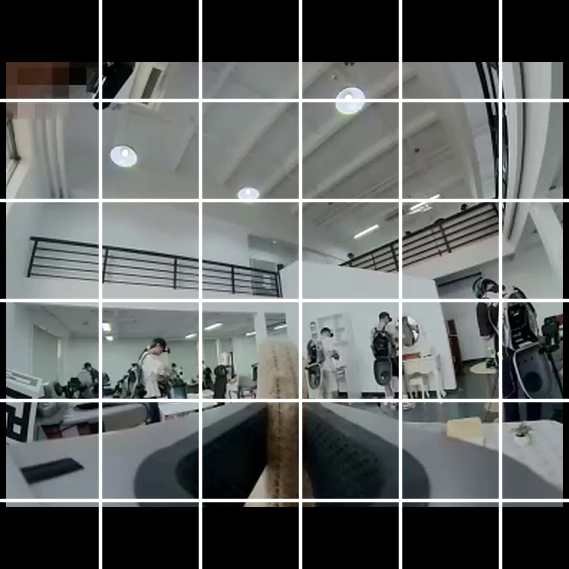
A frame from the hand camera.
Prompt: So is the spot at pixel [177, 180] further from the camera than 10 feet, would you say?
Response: Yes

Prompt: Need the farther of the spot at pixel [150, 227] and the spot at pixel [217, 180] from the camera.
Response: The spot at pixel [217, 180]

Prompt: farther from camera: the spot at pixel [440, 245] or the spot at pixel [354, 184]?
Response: The spot at pixel [354, 184]

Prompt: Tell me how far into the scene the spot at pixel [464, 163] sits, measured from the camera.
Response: 15.6 feet

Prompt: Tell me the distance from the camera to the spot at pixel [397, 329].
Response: 12.3 feet

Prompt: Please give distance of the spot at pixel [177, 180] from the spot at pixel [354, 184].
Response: 17.4 feet

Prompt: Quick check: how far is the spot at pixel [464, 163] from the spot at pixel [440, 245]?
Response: 9.8 feet

